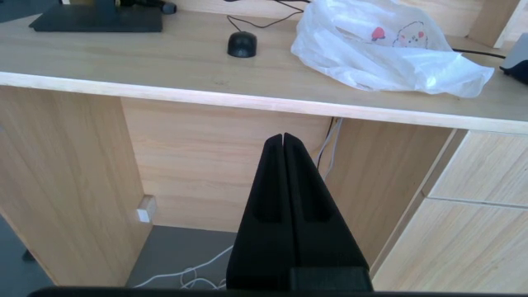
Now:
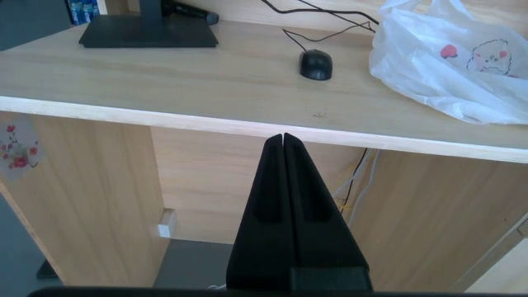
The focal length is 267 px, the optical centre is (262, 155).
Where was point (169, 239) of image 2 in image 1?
[150, 225]
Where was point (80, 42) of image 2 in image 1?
[30, 26]
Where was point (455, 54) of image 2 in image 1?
[383, 36]
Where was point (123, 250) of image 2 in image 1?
[95, 227]
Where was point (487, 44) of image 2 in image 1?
[410, 26]
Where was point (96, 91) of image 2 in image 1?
[31, 64]
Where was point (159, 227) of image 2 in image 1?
[138, 211]
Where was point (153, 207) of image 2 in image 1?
[132, 193]
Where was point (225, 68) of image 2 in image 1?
[160, 48]
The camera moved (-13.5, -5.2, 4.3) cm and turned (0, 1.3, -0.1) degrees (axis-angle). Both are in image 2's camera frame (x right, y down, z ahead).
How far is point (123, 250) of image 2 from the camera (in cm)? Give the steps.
Match in image 1: (95, 227)
Lens distortion: small
Corrected for the turn = (95, 227) rotated by (0, -1.3, 0.1) degrees = (86, 228)
Shift in x = 86 - 123 = -37 px
Pixels from centre = 86 - 262 = -176 px
Depth = (focal length · move right - pixels from centre · move ahead) / shift = (267 · (-13.5) - (-176) · 4.3) / (-37) = (-3604.5 - (-756.8)) / (-37) = -2847.7 / (-37) = 77.0 cm
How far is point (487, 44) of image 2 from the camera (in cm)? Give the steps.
Match in image 1: (410, 26)
Lens distortion: too large to triangulate
Depth ≈ 48.3 cm
